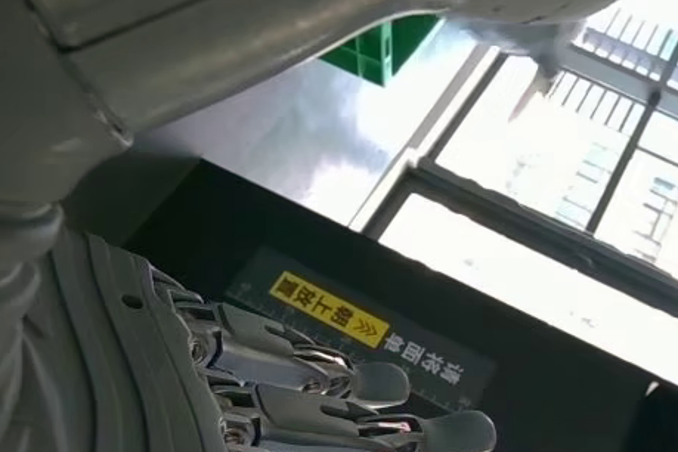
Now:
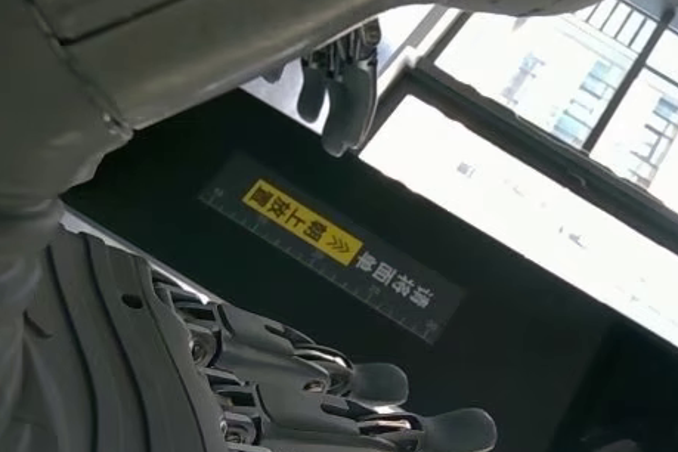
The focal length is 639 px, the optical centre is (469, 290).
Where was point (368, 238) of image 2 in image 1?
[394, 319]
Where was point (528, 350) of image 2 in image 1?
[562, 419]
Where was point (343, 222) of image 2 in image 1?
[368, 305]
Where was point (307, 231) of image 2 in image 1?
[334, 317]
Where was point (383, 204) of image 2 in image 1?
[405, 284]
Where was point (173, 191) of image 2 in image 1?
[202, 288]
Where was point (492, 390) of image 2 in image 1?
out of view
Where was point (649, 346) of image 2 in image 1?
out of view
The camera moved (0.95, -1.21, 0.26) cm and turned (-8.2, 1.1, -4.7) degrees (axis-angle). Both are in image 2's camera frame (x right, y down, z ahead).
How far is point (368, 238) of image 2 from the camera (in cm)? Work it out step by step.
In image 1: (394, 319)
Lens distortion: small
Without the rotation = (394, 319) rotated by (8.2, -1.1, 4.7) degrees = (383, 221)
Parallax in y = 221 − 238 = -17 px
Pixels from centre = 221 − 290 = -69 px
Depth = (focal length × move down − pixels from centre × move ahead) ÷ parallax = (639 × (-1.21) − (-69) × 0.26) ÷ (-17) = (-773.19 − (-17.94)) ÷ (-17) = -755.25 ÷ (-17) = 44.4 cm
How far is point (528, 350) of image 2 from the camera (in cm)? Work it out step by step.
In image 1: (562, 419)
Lens distortion: small
Without the rotation = (562, 419) rotated by (8.2, -1.1, 4.7) degrees = (541, 332)
Parallax in y = 332 − 350 = -18 px
Pixels from centre = 332 − 290 = 42 px
Depth = (focal length × move down − pixels from centre × move ahead) ÷ parallax = (639 × (-1.21) − 42 × 0.26) ÷ (-18) = (-773.19 − 10.92) ÷ (-18) = -784.11 ÷ (-18) = 43.6 cm
